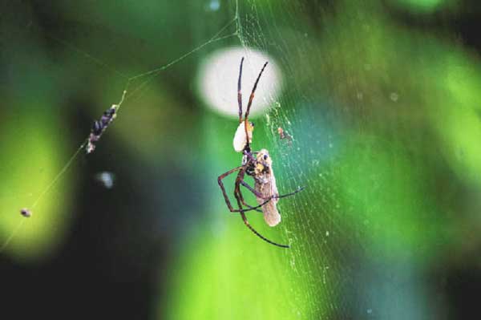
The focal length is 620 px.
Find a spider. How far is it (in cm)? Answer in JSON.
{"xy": [254, 170], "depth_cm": 30.7}
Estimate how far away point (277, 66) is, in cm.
32.0
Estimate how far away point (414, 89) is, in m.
0.326
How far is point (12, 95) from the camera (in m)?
0.267
